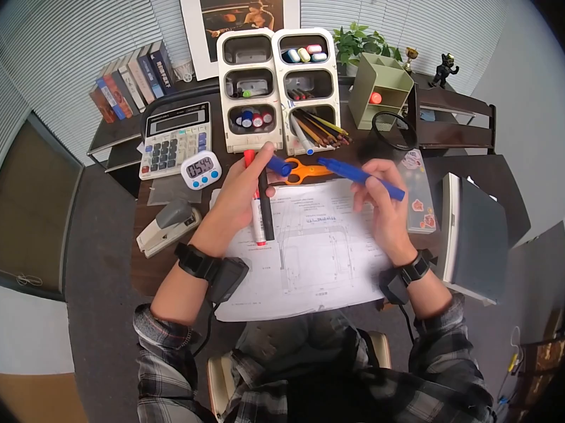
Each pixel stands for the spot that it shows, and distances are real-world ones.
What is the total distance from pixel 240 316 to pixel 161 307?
0.11 meters

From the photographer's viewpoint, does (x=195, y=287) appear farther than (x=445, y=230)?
No

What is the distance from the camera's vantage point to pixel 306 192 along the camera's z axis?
1.160 ft

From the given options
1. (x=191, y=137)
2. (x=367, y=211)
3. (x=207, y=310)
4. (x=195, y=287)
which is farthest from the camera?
(x=191, y=137)

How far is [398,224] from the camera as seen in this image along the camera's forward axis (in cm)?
25.1

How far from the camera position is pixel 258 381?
0.34m

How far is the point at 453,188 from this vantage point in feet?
1.48

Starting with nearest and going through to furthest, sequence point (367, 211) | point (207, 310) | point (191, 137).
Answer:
point (207, 310) < point (367, 211) < point (191, 137)

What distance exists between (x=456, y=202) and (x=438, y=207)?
0.06m

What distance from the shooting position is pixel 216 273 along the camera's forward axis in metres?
0.27

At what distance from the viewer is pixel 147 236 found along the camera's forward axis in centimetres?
29.1

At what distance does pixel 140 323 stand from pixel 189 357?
0.293 feet

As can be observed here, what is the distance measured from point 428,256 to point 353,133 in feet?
0.96

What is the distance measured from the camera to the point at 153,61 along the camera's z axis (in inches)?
22.76

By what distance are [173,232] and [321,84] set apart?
400 mm

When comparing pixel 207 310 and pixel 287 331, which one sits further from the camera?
pixel 287 331

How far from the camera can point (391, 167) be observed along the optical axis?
0.844ft

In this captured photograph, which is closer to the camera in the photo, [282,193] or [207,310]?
[207,310]

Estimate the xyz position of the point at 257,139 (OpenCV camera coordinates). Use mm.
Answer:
(-45, -129, 372)

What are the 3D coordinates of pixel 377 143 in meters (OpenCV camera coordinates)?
(0.163, -0.114, 0.331)

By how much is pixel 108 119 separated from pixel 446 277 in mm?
1375

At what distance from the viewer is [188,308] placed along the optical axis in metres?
0.25

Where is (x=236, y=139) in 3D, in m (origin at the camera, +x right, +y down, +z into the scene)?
(-0.081, -0.128, 0.368)
